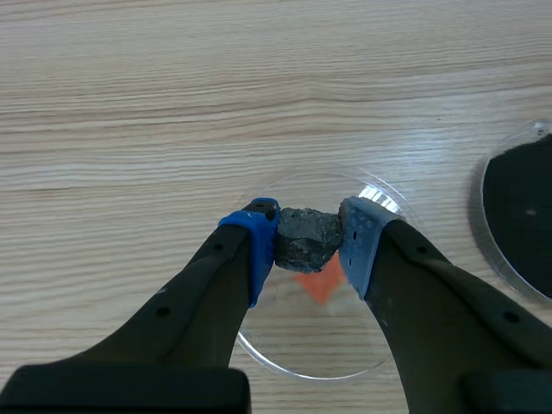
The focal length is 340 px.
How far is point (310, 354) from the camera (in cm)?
14.2
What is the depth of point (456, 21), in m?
0.186
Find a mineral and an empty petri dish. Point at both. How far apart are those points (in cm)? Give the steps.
Mineral: at (304, 235), depth: about 13.6 cm
Empty petri dish: at (297, 341), depth: about 14.4 cm
Offset in the image plane: about 4.5 cm
Depth offset = 14.4 - 13.6 = 0.8 cm
Total distance = sqrt(offset in the image plane^2 + depth offset^2) = sqrt(4.5^2 + 0.8^2) = 4.6 cm
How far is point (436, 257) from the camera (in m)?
0.098
